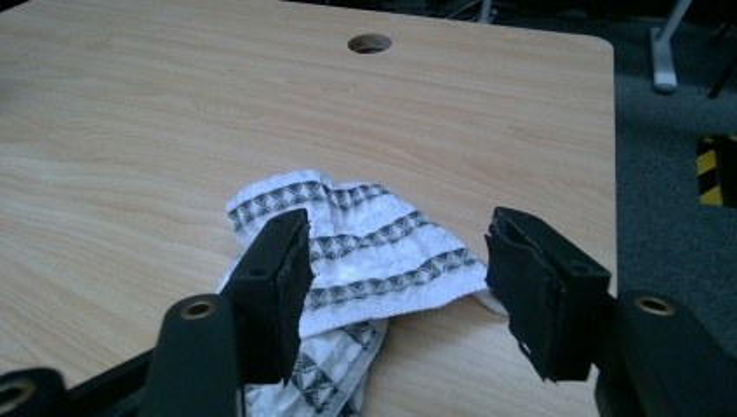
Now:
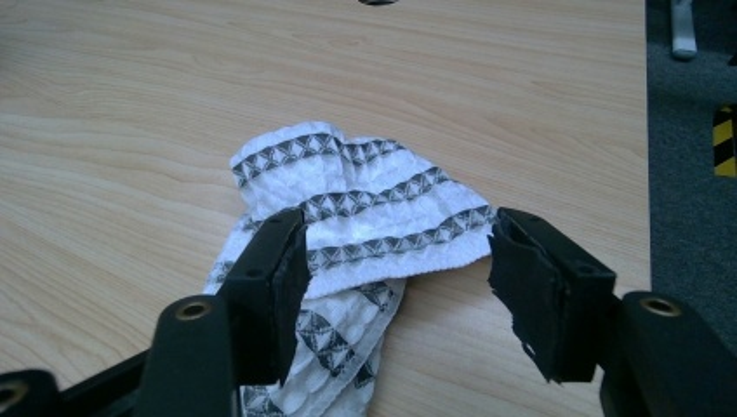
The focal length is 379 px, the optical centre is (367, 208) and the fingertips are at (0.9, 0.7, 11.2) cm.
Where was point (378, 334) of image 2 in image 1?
[360, 372]
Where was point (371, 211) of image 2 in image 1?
[356, 254]
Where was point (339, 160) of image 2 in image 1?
[327, 206]
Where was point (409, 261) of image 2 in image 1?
[390, 302]
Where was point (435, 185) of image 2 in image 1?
[416, 228]
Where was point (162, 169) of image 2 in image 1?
[162, 211]
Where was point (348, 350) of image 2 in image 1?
[332, 387]
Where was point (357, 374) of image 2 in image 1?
[340, 410]
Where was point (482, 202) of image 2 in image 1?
[459, 244]
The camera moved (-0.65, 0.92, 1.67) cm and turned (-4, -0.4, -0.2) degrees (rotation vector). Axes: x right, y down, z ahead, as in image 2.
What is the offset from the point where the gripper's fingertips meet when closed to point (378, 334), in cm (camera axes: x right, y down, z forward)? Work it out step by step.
In image 1: (360, 372)
Lens distortion: small, but there's too little parallax to triangulate reliably
Estimated depth ≈ 16.3 cm
Right of the camera = (x - centre x) × depth / focal length = (378 - 367) × 16.3 / 379 = 0.5 cm
Down from the camera = (y - centre y) × depth / focal length = (334 - 208) × 16.3 / 379 = 5.4 cm
Offset = (right, down, depth) - fingertips = (0.5, 5.4, 16.3) - (0.9, 0.7, 11.2) = (-0.4, 4.7, 5.1) cm
Between the fingers? no
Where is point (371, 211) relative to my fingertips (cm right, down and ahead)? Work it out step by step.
In image 1: (356, 254)
Lens distortion: small, but there's too little parallax to triangulate reliably
Estimated depth ≈ 19.5 cm
Right of the camera = (x - centre x) × depth / focal length = (371 - 367) × 19.5 / 379 = 0.2 cm
Down from the camera = (y - centre y) × depth / focal length = (211 - 208) × 19.5 / 379 = 0.2 cm
Offset = (right, down, depth) - fingertips = (0.2, 0.2, 19.5) - (0.9, 0.7, 11.2) = (-0.7, -0.5, 8.3) cm
Between the fingers? no
